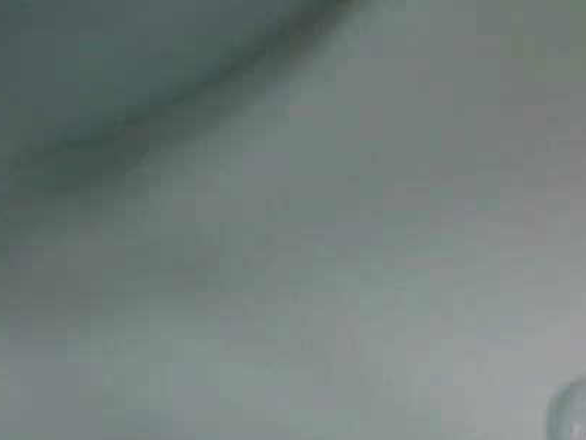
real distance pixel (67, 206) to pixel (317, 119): 0.035 metres
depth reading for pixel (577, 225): 0.187 metres
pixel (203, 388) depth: 0.179 metres
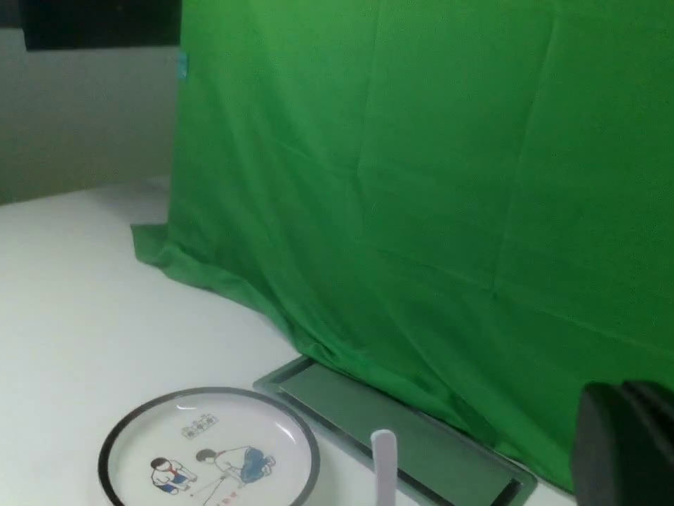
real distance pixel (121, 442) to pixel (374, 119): 0.398 metres
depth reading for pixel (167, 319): 0.795 metres
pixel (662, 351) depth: 0.538 metres
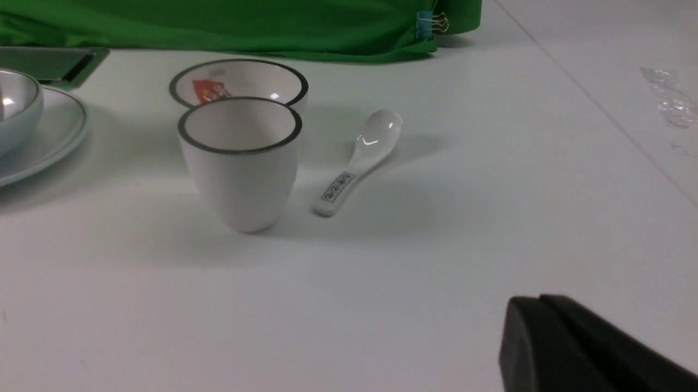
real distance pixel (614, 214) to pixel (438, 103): 0.221 metres
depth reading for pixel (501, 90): 0.579 metres
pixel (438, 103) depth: 0.541 metres
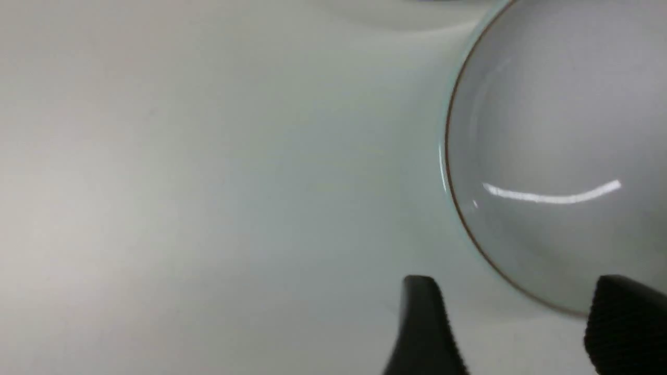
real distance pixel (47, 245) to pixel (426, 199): 0.171 metres
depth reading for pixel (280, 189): 0.211 metres
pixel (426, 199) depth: 0.211 metres
